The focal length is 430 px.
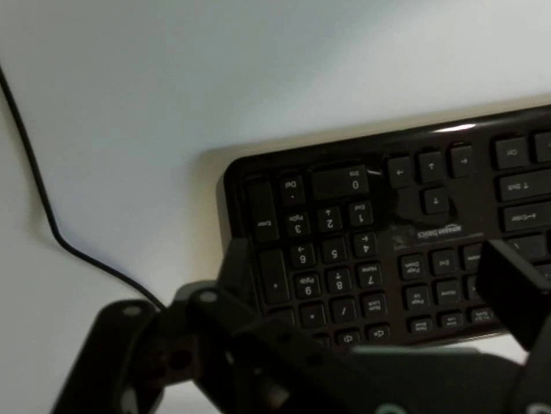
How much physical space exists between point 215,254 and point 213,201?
0.034 m

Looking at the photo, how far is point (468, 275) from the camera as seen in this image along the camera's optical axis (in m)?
0.258

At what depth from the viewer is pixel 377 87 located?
25.6 cm

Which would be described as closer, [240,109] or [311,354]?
[311,354]

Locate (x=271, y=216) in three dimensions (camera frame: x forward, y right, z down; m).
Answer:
(0.249, -0.002, 0.006)

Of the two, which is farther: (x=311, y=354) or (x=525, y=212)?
(x=525, y=212)

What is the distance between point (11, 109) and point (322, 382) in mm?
254

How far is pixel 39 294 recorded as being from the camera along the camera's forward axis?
27.3cm

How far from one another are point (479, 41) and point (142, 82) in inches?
7.92

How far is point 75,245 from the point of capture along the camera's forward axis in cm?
26.8

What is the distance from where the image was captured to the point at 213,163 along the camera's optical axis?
0.858 ft

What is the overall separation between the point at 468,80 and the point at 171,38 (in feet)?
0.586

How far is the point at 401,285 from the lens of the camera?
258 millimetres

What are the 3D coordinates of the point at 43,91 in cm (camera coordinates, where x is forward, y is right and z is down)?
(25.1, -13.5, -6.7)

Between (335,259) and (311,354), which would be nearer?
(311,354)

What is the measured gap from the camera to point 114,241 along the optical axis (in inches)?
10.54

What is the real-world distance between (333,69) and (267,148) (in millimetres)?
61

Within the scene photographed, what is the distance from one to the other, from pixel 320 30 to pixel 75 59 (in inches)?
5.62

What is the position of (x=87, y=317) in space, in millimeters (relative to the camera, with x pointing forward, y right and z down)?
(276, -121, 71)

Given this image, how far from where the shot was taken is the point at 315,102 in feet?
0.843

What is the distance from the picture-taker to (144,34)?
0.812 ft
